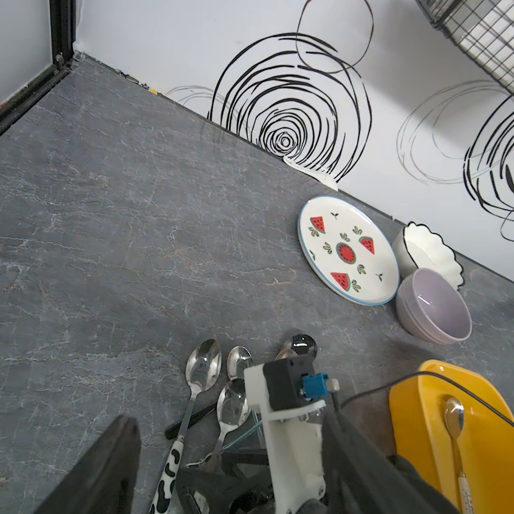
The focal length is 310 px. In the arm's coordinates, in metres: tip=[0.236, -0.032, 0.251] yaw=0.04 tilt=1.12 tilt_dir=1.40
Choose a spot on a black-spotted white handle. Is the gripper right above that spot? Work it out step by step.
Black-spotted white handle: at (159, 508)
Where the gripper would land: (120, 465)
Gap right in the image ≈ 0.039 m
Gap up in the image ≈ -0.030 m
Image right, in the arm's axes = (cos(yaw), sin(yaw)) = (cos(0.04), sin(0.04)) = (0.999, 0.040)
Image up, in the arm's axes = (-sin(yaw), cos(yaw)) = (-0.040, 0.999)
Move = gap right × image right + gap up × image up = 0.039 × (0.999, 0.040) + (-0.030) × (-0.040, 0.999) = (0.040, -0.028) m
Target = tip + move = (0.236, -0.032) + (0.040, -0.028) = (0.276, -0.060) m
Distance to move = √(0.040² + (-0.028)²) = 0.049 m
Lined up (within 0.02 m)? 0.049 ≥ 0.02, so no
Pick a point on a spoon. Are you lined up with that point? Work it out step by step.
Spoon: at (202, 365)
Where the gripper would land: (120, 465)
Gap right in the image ≈ 0.073 m
Gap up in the image ≈ 0.090 m
Image right, in the arm's axes = (cos(yaw), sin(yaw)) = (cos(0.04), sin(0.04)) = (0.999, 0.040)
Image up, in the arm's axes = (-sin(yaw), cos(yaw)) = (-0.040, 0.999)
Move = gap right × image right + gap up × image up = 0.073 × (0.999, 0.040) + 0.090 × (-0.040, 0.999) = (0.069, 0.093) m
Target = tip + move = (0.236, -0.032) + (0.069, 0.093) = (0.305, 0.061) m
Distance to move = √(0.069² + 0.093²) = 0.116 m
Lined up (within 0.02 m)? 0.116 ≥ 0.02, so no
